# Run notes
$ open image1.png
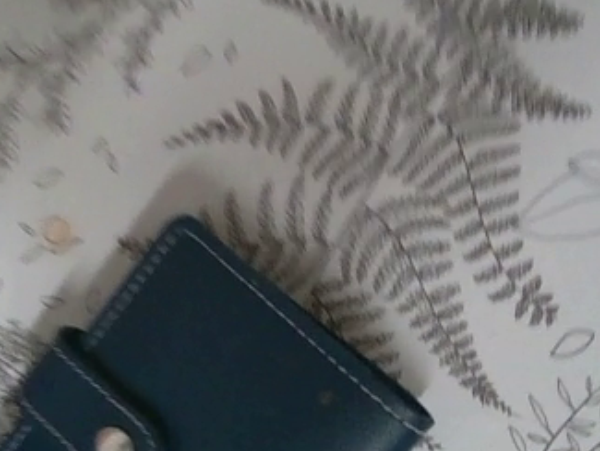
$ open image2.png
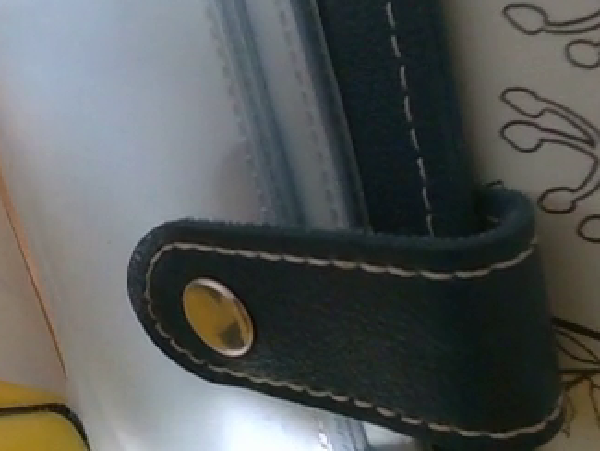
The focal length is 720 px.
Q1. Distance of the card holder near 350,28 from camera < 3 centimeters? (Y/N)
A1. N

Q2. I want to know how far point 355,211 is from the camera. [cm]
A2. 8 centimeters

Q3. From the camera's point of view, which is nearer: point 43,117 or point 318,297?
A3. point 318,297

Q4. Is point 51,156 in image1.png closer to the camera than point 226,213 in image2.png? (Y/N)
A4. N

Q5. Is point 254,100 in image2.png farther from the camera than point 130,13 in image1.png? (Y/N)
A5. N

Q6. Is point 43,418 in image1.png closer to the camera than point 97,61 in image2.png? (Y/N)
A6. N

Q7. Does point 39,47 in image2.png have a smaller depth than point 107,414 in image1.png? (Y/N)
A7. Y

